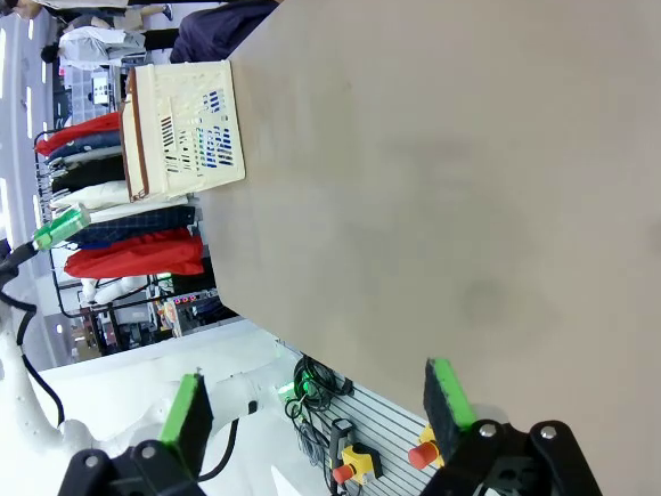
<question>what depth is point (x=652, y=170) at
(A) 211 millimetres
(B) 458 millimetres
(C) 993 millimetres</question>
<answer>A</answer>
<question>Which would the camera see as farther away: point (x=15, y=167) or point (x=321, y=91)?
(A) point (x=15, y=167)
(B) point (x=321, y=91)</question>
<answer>A</answer>
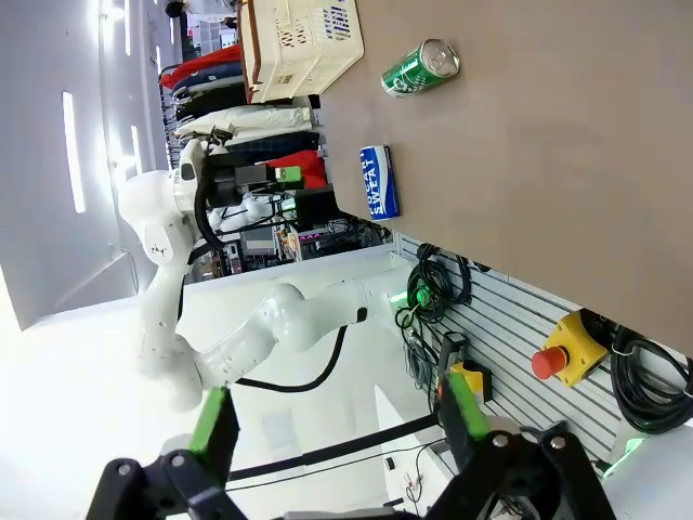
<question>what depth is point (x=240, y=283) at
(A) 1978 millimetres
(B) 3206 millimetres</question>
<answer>A</answer>
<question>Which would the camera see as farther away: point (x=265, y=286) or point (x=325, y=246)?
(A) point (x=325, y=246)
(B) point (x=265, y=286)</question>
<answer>A</answer>
